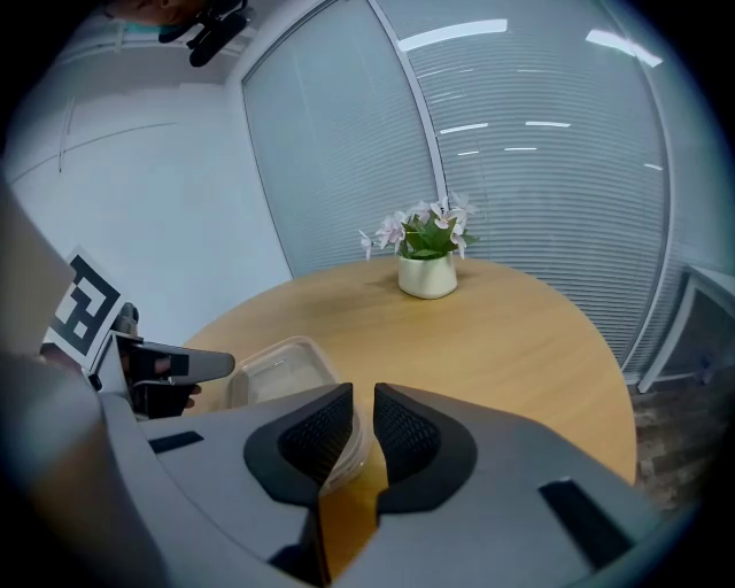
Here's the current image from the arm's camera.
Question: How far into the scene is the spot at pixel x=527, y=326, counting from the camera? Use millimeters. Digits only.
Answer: 189

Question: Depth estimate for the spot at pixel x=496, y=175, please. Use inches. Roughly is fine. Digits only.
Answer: 18

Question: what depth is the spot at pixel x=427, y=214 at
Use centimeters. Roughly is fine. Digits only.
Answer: 31

